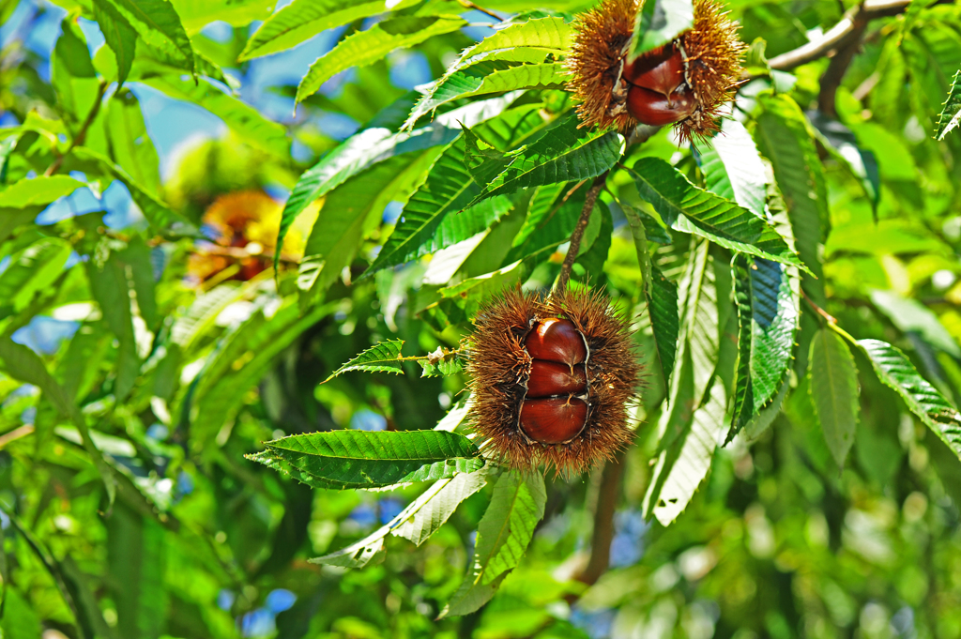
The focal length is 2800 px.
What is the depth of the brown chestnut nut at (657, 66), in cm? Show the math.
Edges: (623, 70), (684, 70)
Physical span: about 2.5 cm
Span in pixels = 684 - 623 = 61 px
Depth = focal length * physical span / span in pixels = 2800 * 2.5 / 61 = 114.8 cm
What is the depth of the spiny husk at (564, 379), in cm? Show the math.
Edges: (555, 290), (556, 473)
Physical span: about 7.8 cm
Span in pixels = sqrt((556 - 555)^2 + (473 - 290)^2) = 183 px
Depth = focal length * physical span / span in pixels = 2800 * 7.8 / 183 = 119.3 cm
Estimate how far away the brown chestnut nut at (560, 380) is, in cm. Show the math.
Edges: (529, 378), (586, 384)
Physical span: about 2.4 cm
Span in pixels = sqrt((586 - 529)^2 + (384 - 378)^2) = 57 px
Depth = focal length * physical span / span in pixels = 2800 * 2.4 / 57 = 117.9 cm
